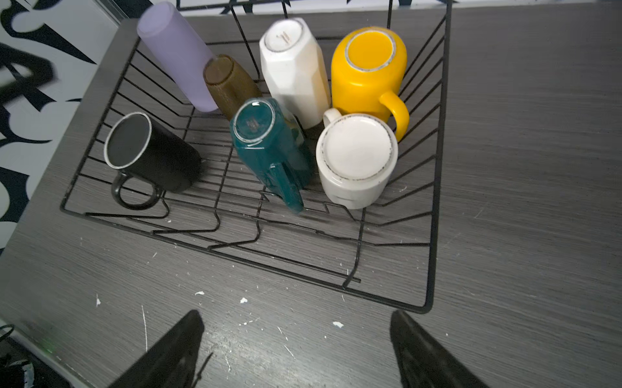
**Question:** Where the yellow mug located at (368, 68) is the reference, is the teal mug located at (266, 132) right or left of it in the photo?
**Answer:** Left

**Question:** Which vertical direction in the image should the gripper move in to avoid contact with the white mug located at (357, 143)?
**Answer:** Down

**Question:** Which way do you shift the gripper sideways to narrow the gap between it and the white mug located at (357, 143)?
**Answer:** Right

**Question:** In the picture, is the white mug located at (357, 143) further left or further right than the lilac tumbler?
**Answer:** Right

